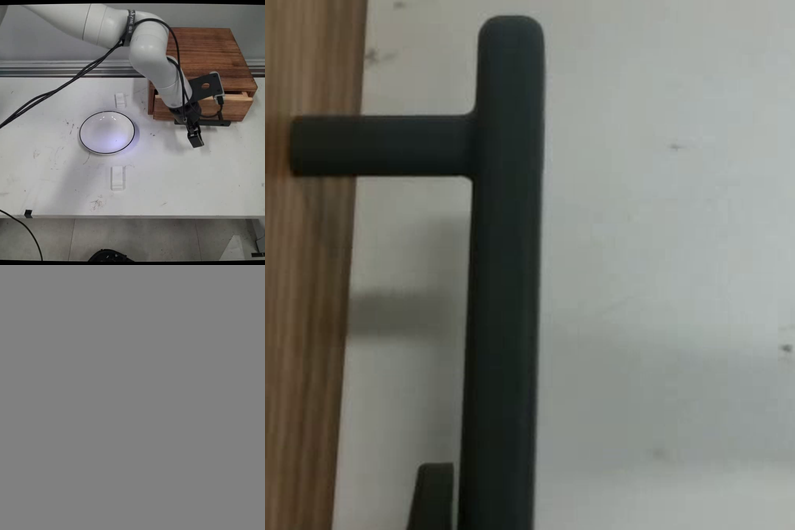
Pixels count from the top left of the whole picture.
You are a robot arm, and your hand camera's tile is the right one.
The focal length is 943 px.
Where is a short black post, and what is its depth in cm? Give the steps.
Pixel: (379, 146)
Opposite edges: (380, 116), (380, 176)
Apparent size = 176 - 116 = 60 px
Actual size ≈ 1.2 cm
Distance = focal length · actual size / apparent size = 943 · 1.2 / 60 = 18.9 cm
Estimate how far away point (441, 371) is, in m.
0.26
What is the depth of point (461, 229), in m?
0.27
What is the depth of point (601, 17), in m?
0.28
